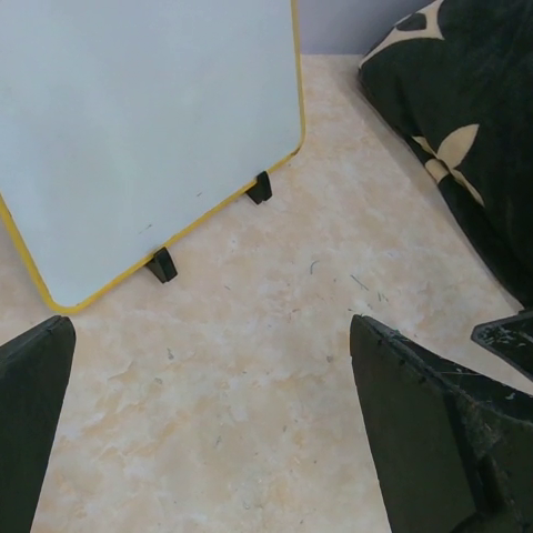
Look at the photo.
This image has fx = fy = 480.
[request] If the end effector travels 10 cm straight along where it's pointed, does it stop short of the whiteboard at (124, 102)?
[reply] Yes
[request] On which side, left or right, of the fingers is the whiteboard?
[reply] left
